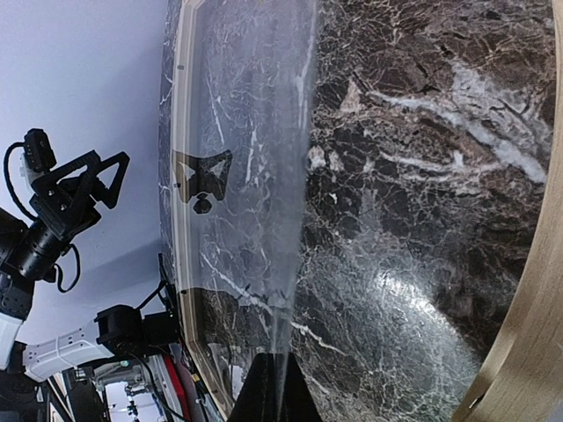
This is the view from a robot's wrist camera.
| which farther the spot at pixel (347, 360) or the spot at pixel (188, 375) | the spot at pixel (188, 375) |
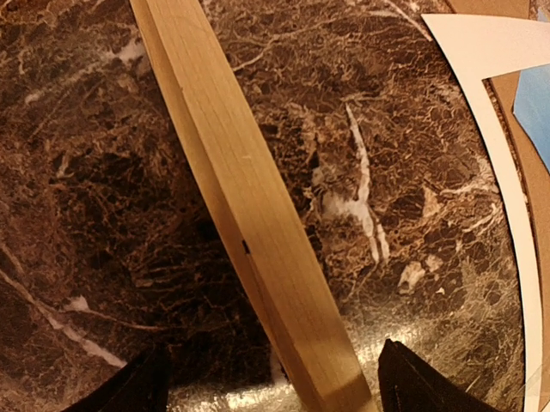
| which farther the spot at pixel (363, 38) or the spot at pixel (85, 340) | the spot at pixel (363, 38) |
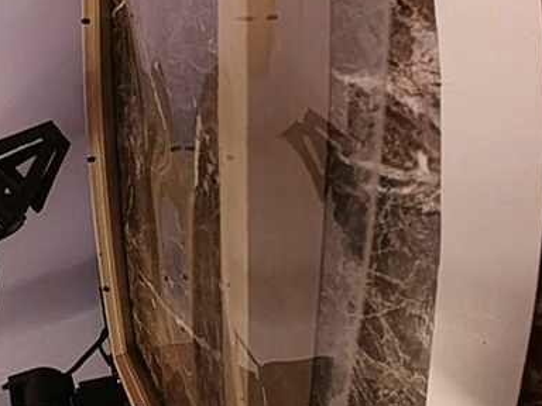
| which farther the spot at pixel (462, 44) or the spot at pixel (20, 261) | the spot at pixel (20, 261) |
